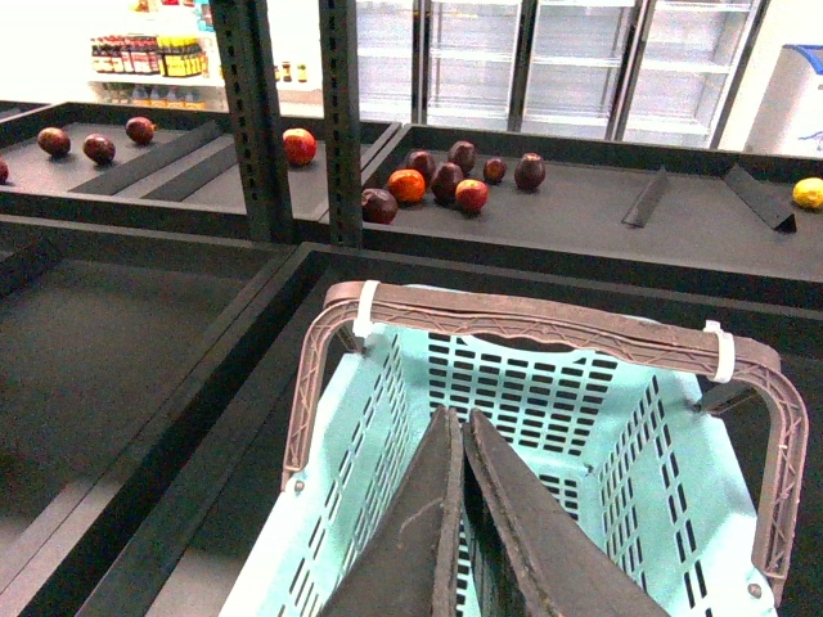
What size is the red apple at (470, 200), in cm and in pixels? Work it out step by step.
Real span ≈ 7.3 cm
Edges: (469, 212), (473, 181)
Apparent span = √((473 − 469)² + (212 − 181)²) = 31 px
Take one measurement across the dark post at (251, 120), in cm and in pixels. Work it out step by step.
Real span ≈ 7.3 cm
Edges: (233, 123), (279, 118)
Apparent span = √((279 − 233)² + (123 − 118)²) = 46 px
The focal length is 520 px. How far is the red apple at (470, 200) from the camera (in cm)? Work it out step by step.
Distance from the camera = focal length × real span / apparent span = 520 × 7.3 / 31 = 122.5 cm
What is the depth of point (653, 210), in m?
1.208
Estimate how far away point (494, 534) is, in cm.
7.2
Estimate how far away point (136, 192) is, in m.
1.235
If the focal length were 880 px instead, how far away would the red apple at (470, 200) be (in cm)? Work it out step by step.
Distance from the camera = focal length × real span / apparent span = 880 × 7.3 / 31 = 207.2 cm
